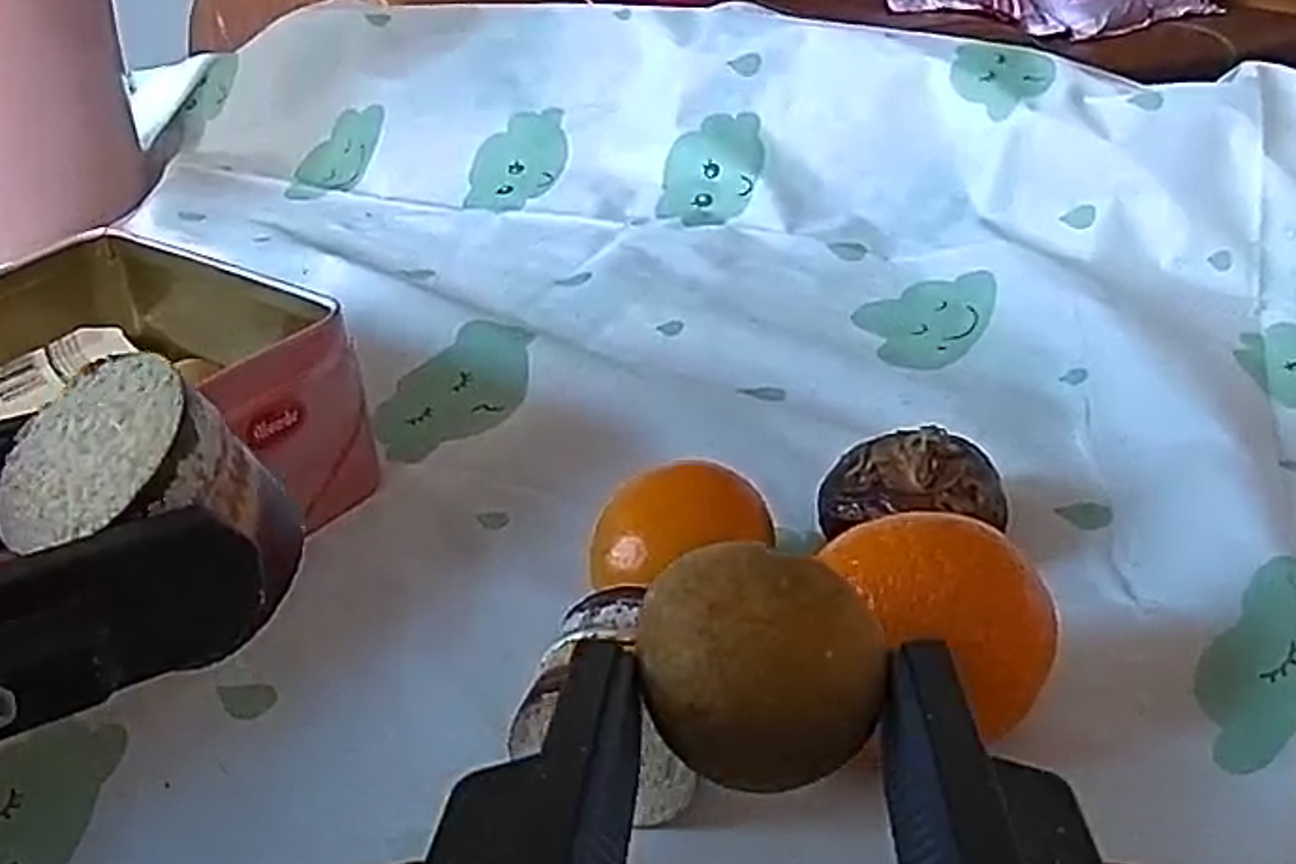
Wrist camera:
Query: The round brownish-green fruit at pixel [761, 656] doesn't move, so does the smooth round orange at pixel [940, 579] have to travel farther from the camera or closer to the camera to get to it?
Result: Closer.
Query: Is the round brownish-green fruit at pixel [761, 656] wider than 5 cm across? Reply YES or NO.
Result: NO.
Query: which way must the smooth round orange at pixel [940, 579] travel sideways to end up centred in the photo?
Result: Left.
